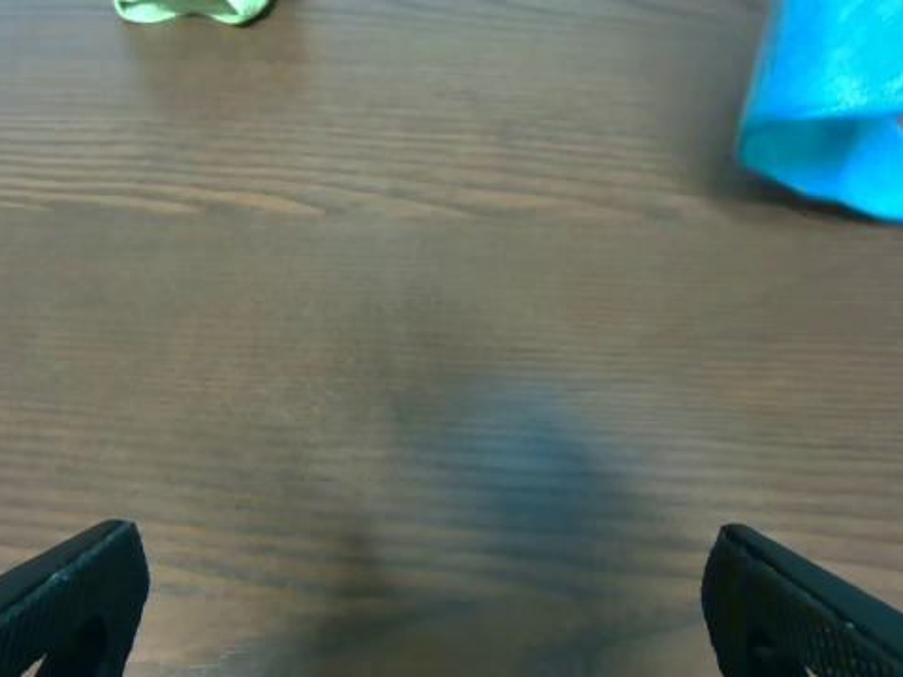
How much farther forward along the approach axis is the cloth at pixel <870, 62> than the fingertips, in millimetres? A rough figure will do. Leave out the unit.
202
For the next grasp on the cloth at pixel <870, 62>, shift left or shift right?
right
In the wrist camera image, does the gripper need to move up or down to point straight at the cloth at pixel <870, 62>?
up
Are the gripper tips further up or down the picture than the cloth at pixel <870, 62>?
down
